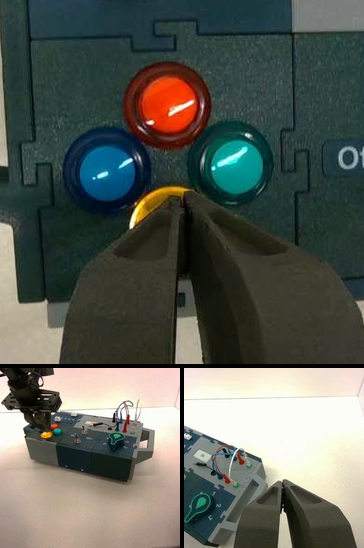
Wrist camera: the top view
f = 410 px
Going straight from the blue button @ (107, 169) to the red-orange button @ (167, 105) covers three centimetres.
A gripper closing on the red-orange button @ (167, 105) needs an opening of about three centimetres.
